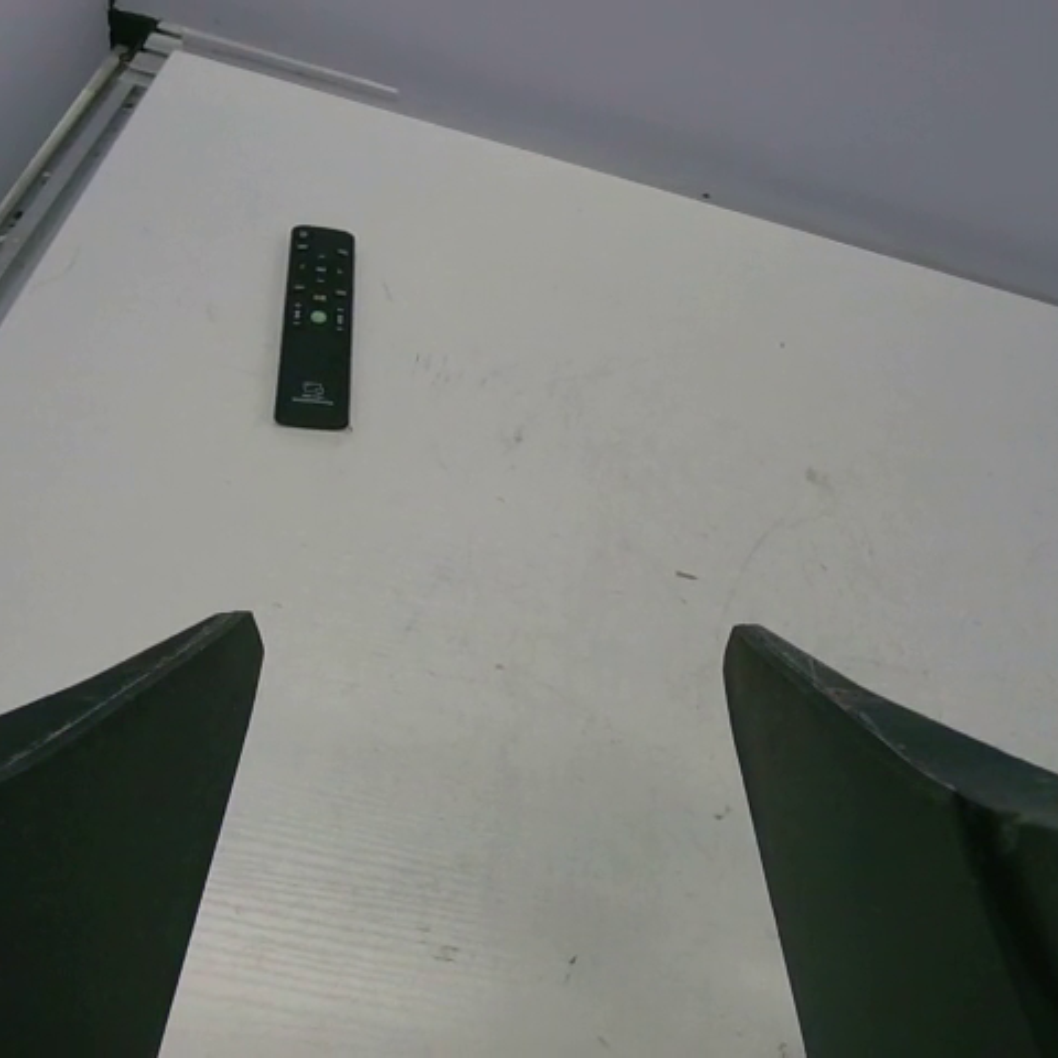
The breadth of the slim black remote control seen at (x=314, y=369) is about 0.04 meters.
The slim black remote control seen at (x=314, y=369) sits 0.48 meters from the camera.
